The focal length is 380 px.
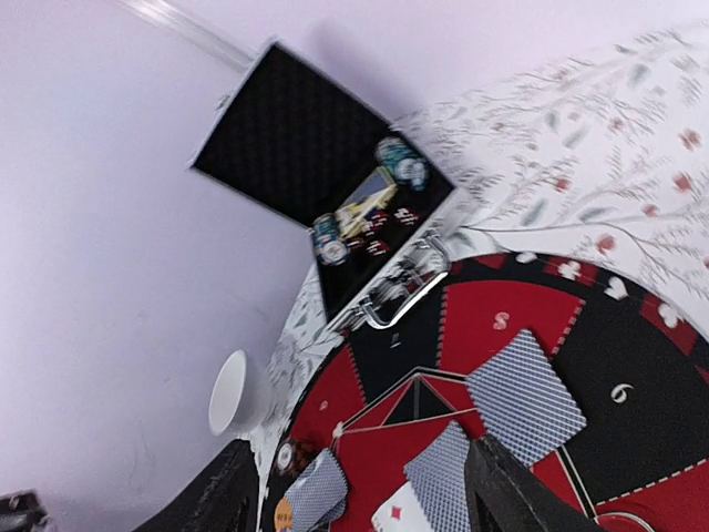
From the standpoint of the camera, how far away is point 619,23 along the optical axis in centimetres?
24.9

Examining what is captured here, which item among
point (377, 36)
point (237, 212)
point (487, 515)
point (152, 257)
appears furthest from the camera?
point (237, 212)

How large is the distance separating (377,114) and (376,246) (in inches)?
7.35

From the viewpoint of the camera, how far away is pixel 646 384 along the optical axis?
0.163m

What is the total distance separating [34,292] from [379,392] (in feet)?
1.681

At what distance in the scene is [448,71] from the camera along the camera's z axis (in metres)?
0.434

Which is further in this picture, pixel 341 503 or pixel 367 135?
pixel 367 135

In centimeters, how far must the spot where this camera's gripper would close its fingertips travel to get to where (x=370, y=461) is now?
24.3

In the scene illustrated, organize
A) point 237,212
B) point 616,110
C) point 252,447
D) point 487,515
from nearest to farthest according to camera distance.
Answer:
point 487,515, point 616,110, point 252,447, point 237,212

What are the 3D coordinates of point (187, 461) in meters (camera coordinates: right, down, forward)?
(-0.292, 0.342, 0.549)

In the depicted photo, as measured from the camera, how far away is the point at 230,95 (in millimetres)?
408

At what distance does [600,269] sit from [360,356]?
0.250 metres

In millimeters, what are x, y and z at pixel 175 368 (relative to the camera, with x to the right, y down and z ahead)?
(-290, 167, 543)

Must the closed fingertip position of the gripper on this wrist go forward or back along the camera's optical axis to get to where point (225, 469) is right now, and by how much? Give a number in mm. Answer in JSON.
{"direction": "back", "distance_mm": 17}

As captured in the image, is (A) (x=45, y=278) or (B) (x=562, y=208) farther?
(A) (x=45, y=278)

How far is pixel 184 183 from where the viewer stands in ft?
1.768

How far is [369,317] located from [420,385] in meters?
0.090

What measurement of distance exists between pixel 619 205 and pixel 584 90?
14.2cm

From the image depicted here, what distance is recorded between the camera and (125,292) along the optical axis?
0.499 metres

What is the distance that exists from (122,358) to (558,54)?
0.714 m

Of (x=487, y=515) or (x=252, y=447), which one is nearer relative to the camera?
(x=487, y=515)

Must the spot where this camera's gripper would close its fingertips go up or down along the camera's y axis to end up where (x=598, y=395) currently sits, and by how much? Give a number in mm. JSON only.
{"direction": "down", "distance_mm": 26}

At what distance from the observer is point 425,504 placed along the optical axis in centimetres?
23.5

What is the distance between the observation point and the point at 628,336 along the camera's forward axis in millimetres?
184

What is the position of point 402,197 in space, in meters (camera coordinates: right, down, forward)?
(0.053, -0.076, 0.428)

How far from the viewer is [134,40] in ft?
1.533

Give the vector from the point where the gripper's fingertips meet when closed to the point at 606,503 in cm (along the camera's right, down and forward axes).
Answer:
(13.6, 7.9, 5.4)
